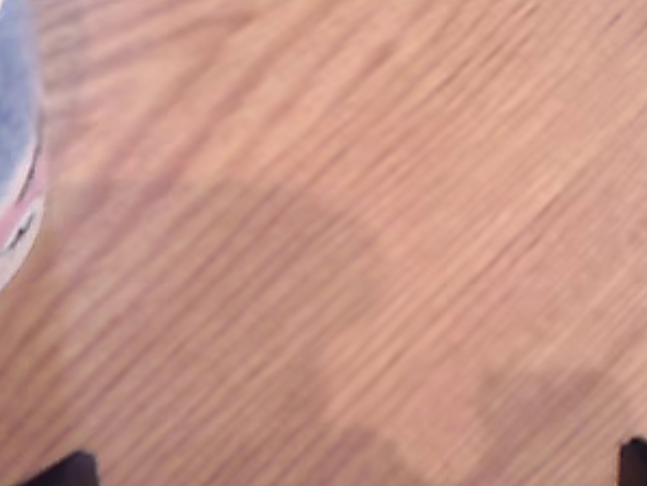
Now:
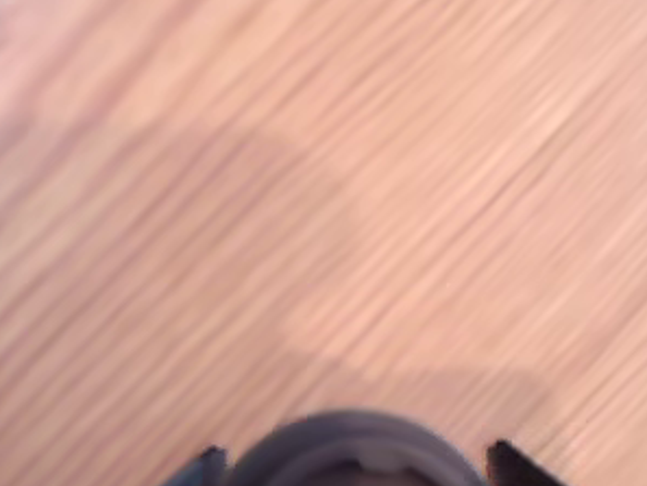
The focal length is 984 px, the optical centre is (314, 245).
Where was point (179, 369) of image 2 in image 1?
[227, 400]
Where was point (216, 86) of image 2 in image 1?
[260, 164]
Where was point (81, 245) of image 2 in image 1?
[147, 297]
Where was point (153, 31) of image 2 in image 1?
[208, 120]
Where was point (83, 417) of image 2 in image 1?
[148, 439]
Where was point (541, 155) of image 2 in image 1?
[536, 222]
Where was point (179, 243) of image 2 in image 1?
[228, 295]
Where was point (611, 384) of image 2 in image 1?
[595, 418]
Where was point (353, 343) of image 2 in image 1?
[373, 380]
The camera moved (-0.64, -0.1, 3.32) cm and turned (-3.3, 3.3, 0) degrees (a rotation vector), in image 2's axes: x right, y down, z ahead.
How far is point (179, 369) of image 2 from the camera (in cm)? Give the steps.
Match in image 1: (227, 400)
Lens distortion: small
Without the rotation = (227, 400) rotated by (3.3, -3.3, 0) degrees = (170, 343)
Parallax in y = 343 - 369 = -26 px
Pixels from centre = 343 - 245 = 98 px
Depth = (focal length * move down - pixels from centre * move ahead) / parallax = (984 * (-0.1) - 98 * 3.32) / (-26) = (-98.4 - 325.36) / (-26) = -423.76 / (-26) = 16.3 cm
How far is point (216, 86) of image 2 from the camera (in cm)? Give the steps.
Match in image 1: (260, 164)
Lens distortion: small
Without the rotation = (260, 164) rotated by (3.3, -3.3, 0) degrees = (202, 106)
Parallax in y = 106 - 86 = 20 px
Pixels from centre = 106 - 245 = -139 px
Depth = (focal length * move down - pixels from centre * move ahead) / parallax = (984 * (-0.1) - (-139) * 3.32) / 20 = (-98.4 - (-461.48)) / 20 = 363.08 / 20 = 18.2 cm
